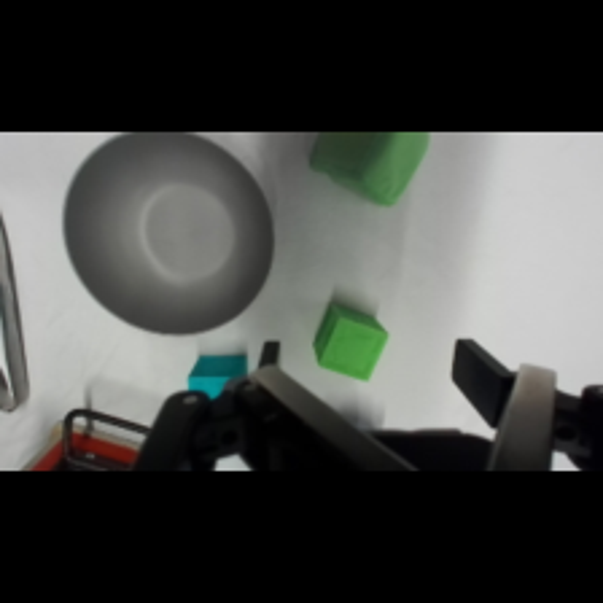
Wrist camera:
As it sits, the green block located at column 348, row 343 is 0.050 m tall.
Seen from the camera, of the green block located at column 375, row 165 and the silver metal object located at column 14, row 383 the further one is the silver metal object.
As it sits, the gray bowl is 0.057 m tall.
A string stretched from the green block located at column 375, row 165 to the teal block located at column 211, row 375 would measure 0.256 m.
